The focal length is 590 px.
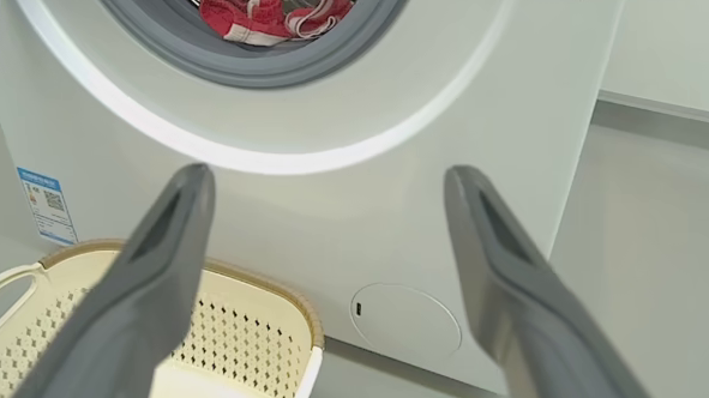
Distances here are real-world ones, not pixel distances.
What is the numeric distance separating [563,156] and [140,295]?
1.228ft

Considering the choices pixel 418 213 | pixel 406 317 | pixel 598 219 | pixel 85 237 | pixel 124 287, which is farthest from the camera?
pixel 598 219

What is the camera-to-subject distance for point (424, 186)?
0.46 meters

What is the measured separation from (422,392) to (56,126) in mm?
443

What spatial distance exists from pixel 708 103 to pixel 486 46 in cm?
72.8

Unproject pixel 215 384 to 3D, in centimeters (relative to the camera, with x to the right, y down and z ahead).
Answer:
(-13.3, 17.6, 58.1)

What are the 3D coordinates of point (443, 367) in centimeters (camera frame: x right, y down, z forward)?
(8.1, 15.5, 58.0)

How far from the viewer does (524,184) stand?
42.9 cm

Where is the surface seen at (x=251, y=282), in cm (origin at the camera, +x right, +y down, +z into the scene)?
(-8.9, 7.1, 51.8)

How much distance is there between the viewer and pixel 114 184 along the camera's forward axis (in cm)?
58.2

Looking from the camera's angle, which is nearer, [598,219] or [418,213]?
[418,213]

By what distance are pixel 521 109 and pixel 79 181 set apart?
1.469 ft

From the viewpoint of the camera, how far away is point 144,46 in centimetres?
49.1

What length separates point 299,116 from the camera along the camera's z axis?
0.48m

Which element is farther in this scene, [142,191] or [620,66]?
[620,66]

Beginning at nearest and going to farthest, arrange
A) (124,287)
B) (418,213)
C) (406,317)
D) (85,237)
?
(124,287)
(418,213)
(406,317)
(85,237)

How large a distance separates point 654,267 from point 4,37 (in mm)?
777

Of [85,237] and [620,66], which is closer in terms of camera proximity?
[85,237]

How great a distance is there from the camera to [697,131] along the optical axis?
40.44 inches

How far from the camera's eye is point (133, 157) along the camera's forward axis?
21.53 inches

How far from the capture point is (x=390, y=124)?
45.1 cm

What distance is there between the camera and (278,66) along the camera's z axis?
45.5 centimetres
